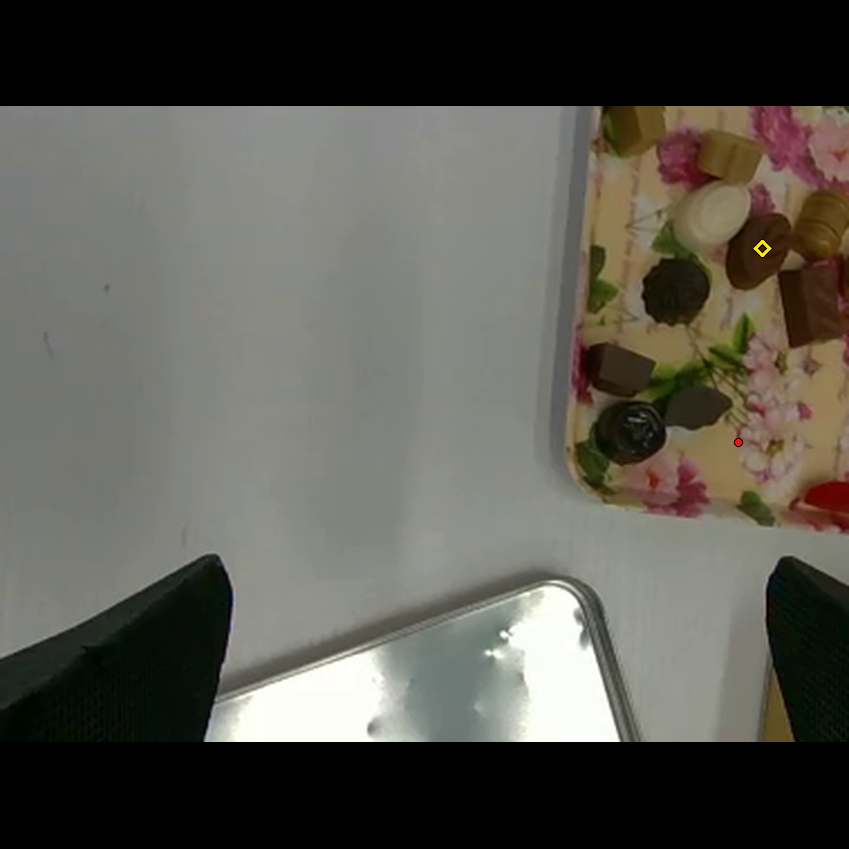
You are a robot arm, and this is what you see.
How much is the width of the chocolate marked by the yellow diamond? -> 24 millimeters.
